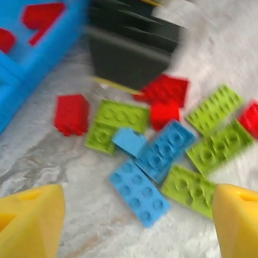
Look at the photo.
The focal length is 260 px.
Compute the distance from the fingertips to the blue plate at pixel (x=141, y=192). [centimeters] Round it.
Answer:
Close to 18 cm.
